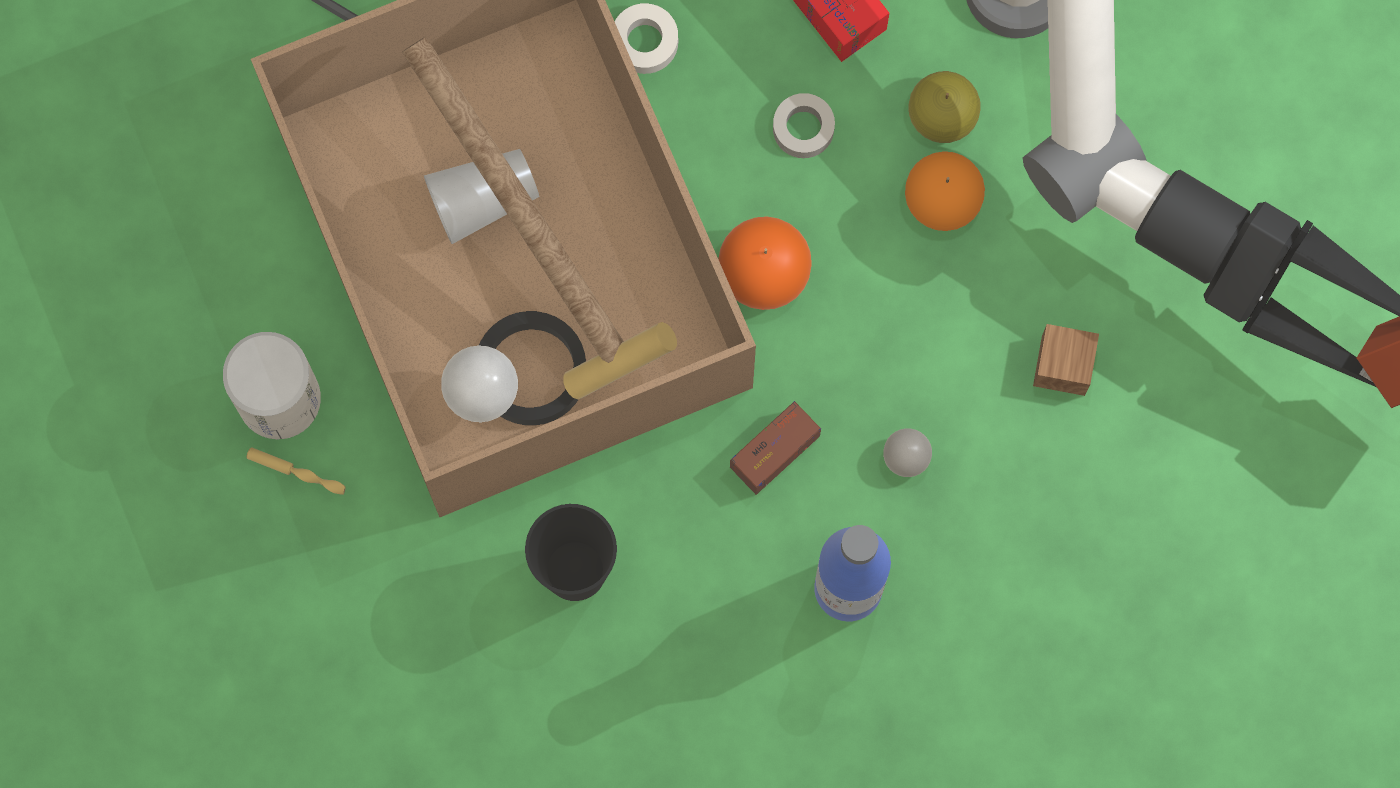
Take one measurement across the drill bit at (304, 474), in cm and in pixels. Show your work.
Physical span ≈ 9.1 cm
Edges: (248, 452), (344, 490)
Apparent span = √((344 − 248)² + (490 − 452)²) = 103 px
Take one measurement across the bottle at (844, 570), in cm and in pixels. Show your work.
Physical span ≈ 5.8 cm
Edges: (818, 564), (885, 581)
Apparent span = √((885 − 818)² + (581 − 564)²) = 69 px
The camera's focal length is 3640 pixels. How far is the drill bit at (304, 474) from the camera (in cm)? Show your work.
Distance from the camera = focal length × physical span ÷ apparent span = 3640 × 9.1 ÷ 103 = 321.6 cm
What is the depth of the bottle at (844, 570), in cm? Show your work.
Distance from the camera = focal length × physical span ÷ apparent span = 3640 × 5.8 ÷ 69 = 306.0 cm
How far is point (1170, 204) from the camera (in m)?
3.050
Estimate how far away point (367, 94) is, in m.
3.288
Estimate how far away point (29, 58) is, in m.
3.297
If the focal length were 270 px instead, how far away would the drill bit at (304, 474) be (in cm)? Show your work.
Distance from the camera = focal length × physical span ÷ apparent span = 270 × 9.1 ÷ 103 = 23.9 cm
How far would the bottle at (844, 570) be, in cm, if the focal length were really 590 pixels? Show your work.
Distance from the camera = focal length × physical span ÷ apparent span = 590 × 5.8 ÷ 69 = 49.6 cm
